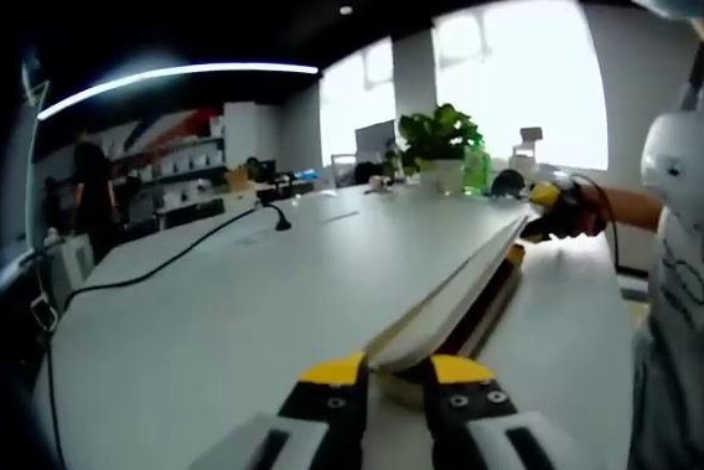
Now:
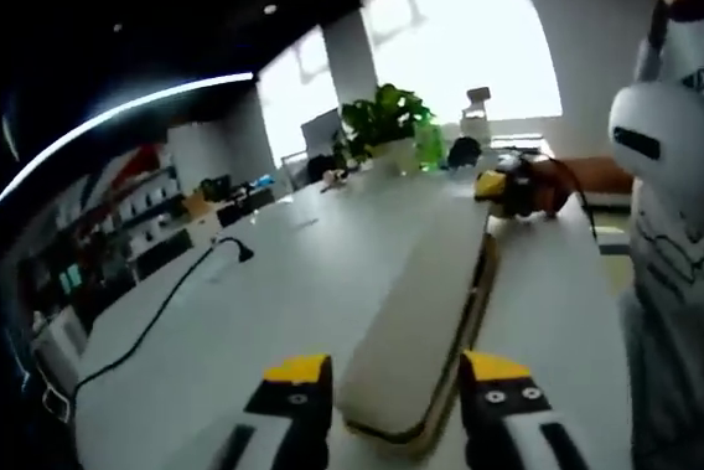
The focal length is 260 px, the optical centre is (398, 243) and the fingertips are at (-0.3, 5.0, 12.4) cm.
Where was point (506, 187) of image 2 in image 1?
[556, 203]
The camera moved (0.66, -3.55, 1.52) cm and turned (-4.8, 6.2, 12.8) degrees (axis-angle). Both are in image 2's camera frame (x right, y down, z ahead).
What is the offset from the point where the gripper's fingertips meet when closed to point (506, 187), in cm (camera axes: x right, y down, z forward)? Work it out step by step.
Same point in image 1: (556, 203)
Lens distortion: too large to triangulate
Depth ~ 29.7 cm
Right of the camera ~ 13.3 cm
Down from the camera ~ -6.8 cm
Offset = (right, down, depth) - fingertips = (13.3, -6.8, 29.7) - (-0.3, 5.0, 12.4) = (13.6, -11.8, 17.3) cm
Between the fingers? no
